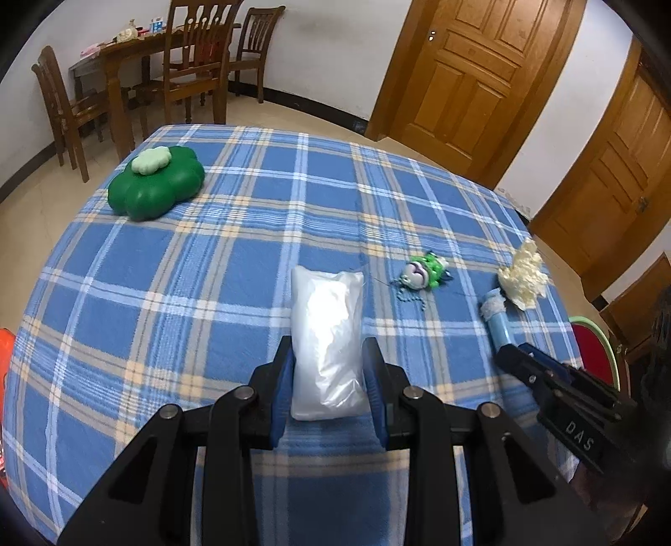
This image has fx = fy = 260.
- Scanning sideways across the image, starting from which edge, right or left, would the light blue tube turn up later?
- Left
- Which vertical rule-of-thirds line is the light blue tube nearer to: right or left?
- Right
